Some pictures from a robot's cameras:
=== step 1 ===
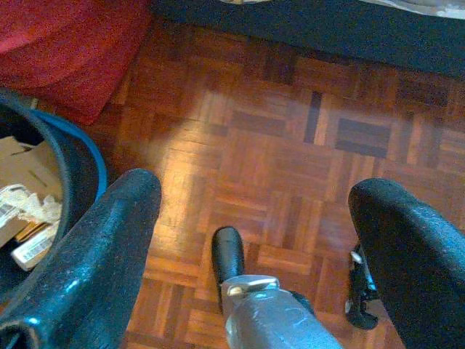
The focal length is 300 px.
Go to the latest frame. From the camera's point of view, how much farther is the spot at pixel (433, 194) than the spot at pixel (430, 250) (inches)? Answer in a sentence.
It's 24.8 in deeper.

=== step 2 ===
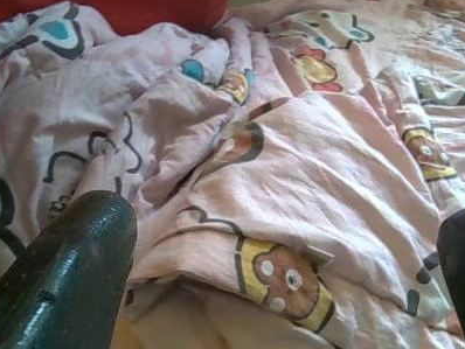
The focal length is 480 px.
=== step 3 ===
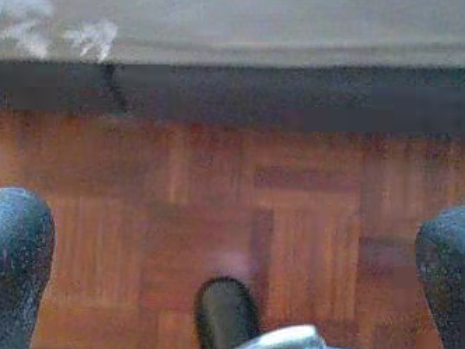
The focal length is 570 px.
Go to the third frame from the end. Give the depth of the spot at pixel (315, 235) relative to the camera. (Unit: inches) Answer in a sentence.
The depth is 26.6 in.

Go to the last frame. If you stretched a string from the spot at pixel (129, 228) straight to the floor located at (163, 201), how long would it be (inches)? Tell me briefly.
About 2.1 in.

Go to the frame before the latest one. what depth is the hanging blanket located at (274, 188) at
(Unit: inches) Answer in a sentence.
It's 13.5 in away.

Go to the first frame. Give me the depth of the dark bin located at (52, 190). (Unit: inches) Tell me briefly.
Maybe 20.2 in.

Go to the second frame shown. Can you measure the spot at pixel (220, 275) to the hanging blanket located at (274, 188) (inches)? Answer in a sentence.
It comes to 3.6 in.

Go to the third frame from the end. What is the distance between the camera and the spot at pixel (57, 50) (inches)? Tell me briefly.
17.8 in or so.

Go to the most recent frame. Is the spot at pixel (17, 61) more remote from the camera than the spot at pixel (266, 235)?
no

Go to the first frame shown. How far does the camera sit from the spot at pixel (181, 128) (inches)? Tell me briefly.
Looks like 26.7 in.

